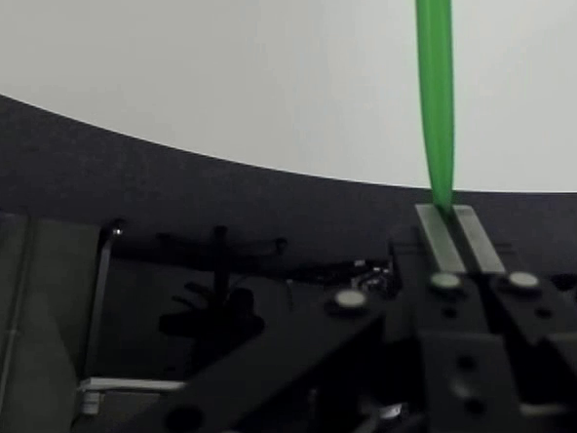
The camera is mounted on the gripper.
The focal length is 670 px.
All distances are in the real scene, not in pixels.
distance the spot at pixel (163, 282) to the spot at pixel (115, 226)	59 centimeters
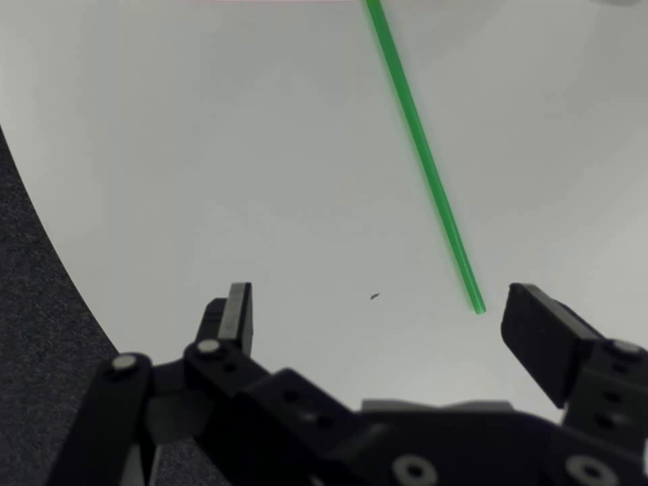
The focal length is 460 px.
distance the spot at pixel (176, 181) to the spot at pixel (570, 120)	27 centimeters
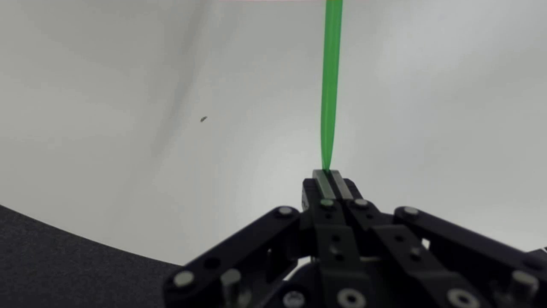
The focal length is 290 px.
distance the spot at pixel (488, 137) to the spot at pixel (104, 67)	36 centimeters
